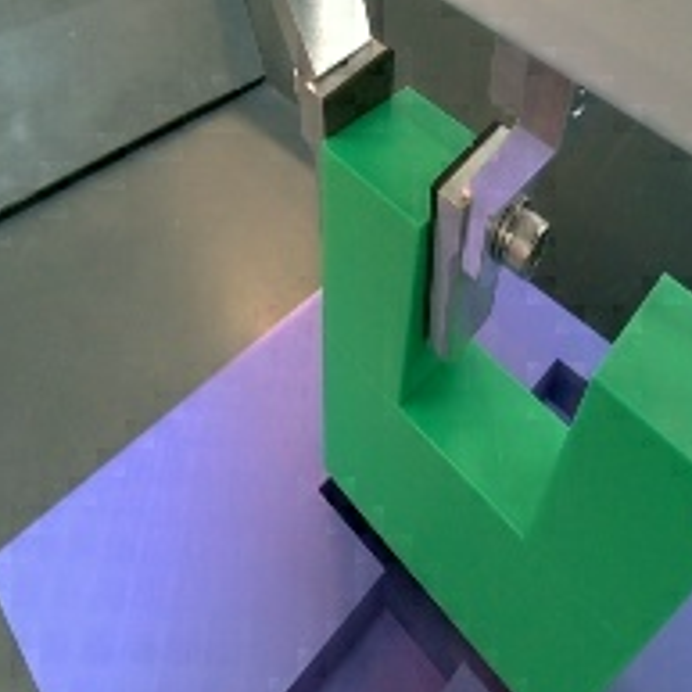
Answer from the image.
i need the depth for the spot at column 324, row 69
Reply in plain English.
The z-distance from the camera to the spot at column 324, row 69 is 12.8 cm.
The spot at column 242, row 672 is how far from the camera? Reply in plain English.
Looking through the camera, the spot at column 242, row 672 is about 17.0 cm away.
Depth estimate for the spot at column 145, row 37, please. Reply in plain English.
The picture puts the spot at column 145, row 37 at a depth of 44.5 cm.
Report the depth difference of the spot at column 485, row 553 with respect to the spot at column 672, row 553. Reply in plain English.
The distance from the camera to the spot at column 485, row 553 minus the distance to the spot at column 672, row 553 comes out to 4.6 cm.
